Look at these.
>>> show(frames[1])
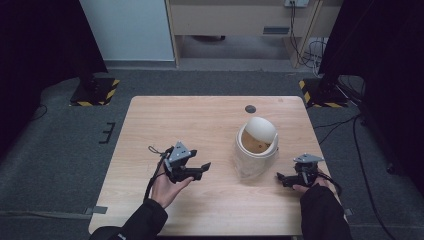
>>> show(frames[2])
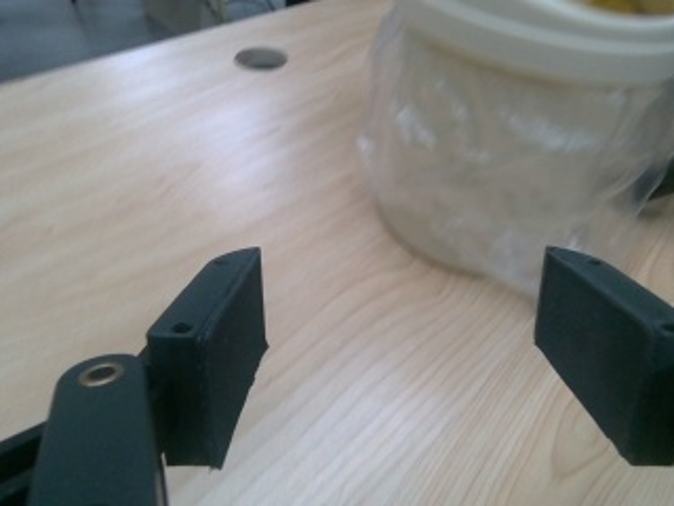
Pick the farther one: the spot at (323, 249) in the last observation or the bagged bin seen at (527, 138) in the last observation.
The spot at (323, 249) in the last observation is further.
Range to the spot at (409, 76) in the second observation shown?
Looks like 20.6 centimetres.
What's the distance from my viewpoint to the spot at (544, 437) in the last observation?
I'd estimate 20.1 centimetres.
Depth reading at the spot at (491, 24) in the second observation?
Somewhere near 16.7 centimetres.
